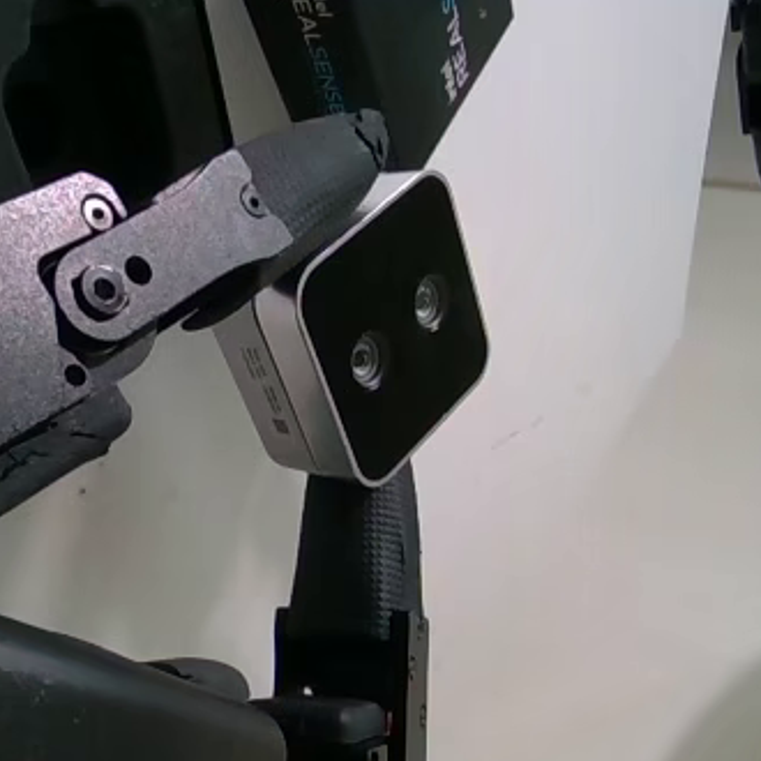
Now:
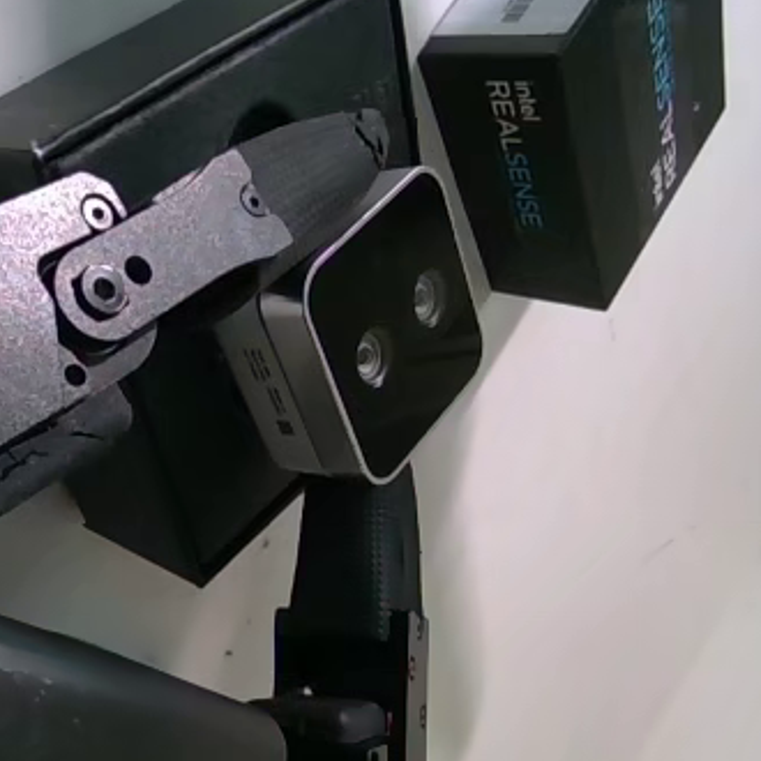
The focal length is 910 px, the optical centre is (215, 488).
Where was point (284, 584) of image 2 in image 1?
hidden
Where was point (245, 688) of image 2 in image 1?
[95, 517]
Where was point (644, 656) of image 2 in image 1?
[488, 534]
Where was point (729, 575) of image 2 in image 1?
[569, 466]
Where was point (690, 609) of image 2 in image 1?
[531, 495]
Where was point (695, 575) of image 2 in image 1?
[534, 463]
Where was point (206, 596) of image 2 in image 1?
hidden
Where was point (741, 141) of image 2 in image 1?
[553, 57]
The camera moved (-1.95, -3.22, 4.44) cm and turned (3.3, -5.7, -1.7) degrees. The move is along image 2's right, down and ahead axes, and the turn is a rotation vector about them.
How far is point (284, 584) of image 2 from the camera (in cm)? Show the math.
Match in image 1: hidden, so can't triangulate
Estimated depth ≈ 27.2 cm
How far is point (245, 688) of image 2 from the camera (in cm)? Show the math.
Match in image 1: (95, 517)
Lens distortion: small
Corrected for the turn = (95, 517) rotated by (-3.3, 5.7, 1.7) degrees = (184, 567)
Parallax in y = 567 - 688 = -121 px
Pixels from centre = 567 - 488 = 79 px
Depth = (focal length × move down - pixels from centre × move ahead) / parallax = (910 × (-3.22) - 79 × 4.44) / (-121) = (-2930.2 - 350.76) / (-121) = -3280.96 / (-121) = 27.1 cm
